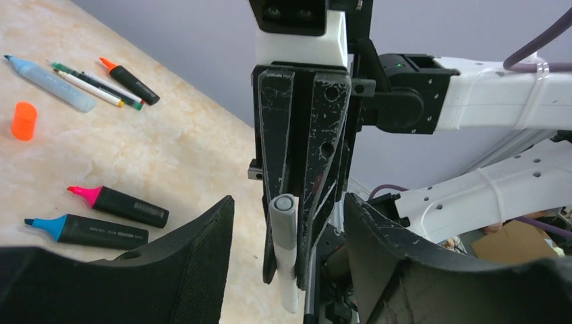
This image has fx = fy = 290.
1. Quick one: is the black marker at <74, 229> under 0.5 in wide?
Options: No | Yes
No
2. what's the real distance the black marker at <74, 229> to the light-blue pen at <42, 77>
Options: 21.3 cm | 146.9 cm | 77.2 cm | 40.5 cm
21.3 cm
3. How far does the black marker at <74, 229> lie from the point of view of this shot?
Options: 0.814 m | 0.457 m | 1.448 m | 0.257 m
0.257 m
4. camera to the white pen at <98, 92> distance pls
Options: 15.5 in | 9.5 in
15.5 in
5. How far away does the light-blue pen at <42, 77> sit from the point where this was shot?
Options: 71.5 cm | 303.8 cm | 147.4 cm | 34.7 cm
34.7 cm
